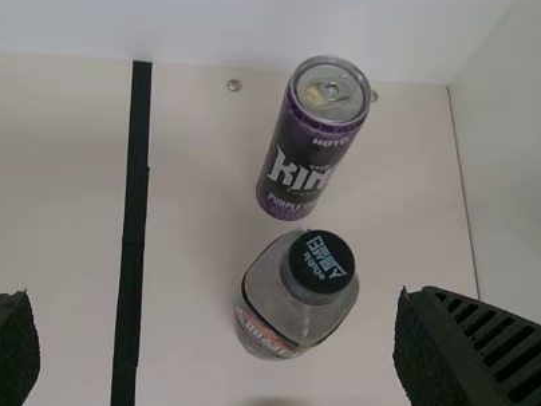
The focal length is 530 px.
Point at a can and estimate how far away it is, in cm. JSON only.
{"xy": [328, 94], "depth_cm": 34.2}
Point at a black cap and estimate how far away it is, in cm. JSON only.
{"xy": [320, 255], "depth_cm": 29.1}
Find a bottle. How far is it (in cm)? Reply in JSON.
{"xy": [301, 286], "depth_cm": 28.5}
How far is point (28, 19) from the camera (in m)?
0.45
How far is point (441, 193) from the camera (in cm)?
50.8
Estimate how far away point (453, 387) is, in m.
0.09
